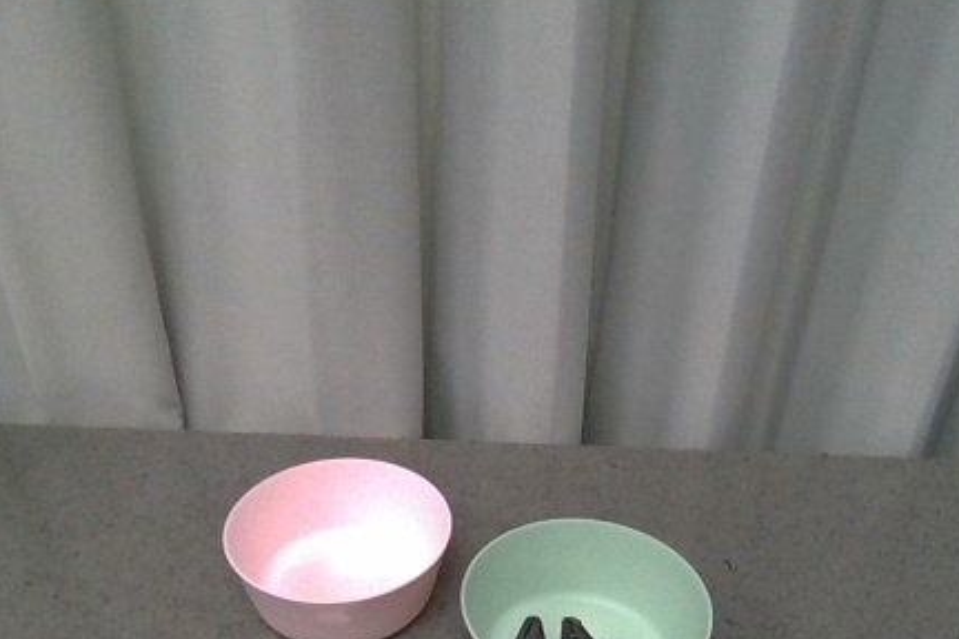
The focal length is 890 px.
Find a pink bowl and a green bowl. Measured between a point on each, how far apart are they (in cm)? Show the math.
Pink bowl: pixel (338, 546), depth ≈ 52.2 cm
Green bowl: pixel (589, 600), depth ≈ 47.5 cm
Gap in the image plane ≈ 14.3 cm
Depth gap = 52.2 - 47.5 = 4.7 cm
Distance = √(gap in the image plane² + depth gap²) = √(14.3² + 4.7²) = 15.1 cm
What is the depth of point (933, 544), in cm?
53.6
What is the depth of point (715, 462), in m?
0.612
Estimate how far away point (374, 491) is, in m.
0.524
